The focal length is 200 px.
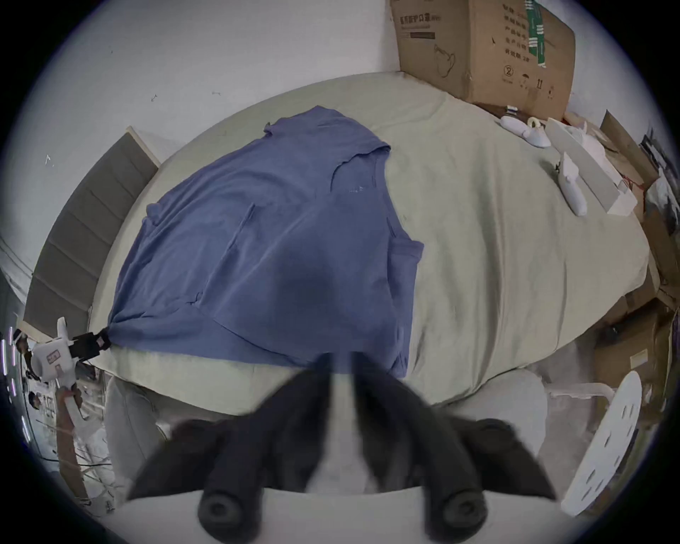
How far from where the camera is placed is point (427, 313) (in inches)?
6.33

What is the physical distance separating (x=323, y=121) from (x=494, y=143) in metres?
0.36

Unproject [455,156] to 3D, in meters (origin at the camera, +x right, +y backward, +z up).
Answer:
(0.177, -0.243, 0.179)

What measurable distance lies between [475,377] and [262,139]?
1.851 ft

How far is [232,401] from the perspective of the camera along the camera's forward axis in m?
0.16

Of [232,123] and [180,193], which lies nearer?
[180,193]

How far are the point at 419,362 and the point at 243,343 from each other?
16.6 centimetres

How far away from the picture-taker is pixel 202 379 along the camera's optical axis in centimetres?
17.3

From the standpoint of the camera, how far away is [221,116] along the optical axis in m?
0.73

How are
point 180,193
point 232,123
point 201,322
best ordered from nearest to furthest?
point 201,322, point 180,193, point 232,123

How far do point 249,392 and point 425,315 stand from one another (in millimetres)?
180

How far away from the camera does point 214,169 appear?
39.5 centimetres

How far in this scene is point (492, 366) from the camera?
0.423 ft

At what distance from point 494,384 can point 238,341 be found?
0.25 meters

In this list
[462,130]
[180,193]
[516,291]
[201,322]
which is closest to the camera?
[516,291]

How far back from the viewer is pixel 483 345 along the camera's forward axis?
13.7 centimetres

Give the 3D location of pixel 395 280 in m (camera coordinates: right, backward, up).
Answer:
(0.050, -0.177, -0.007)

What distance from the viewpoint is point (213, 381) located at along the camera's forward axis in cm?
17.0

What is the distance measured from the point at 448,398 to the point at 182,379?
0.29 meters

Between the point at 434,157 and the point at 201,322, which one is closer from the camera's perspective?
the point at 201,322

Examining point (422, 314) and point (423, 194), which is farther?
point (423, 194)

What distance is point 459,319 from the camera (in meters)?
0.15

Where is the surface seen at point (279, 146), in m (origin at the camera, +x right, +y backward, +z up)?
(-0.126, -0.355, 0.261)
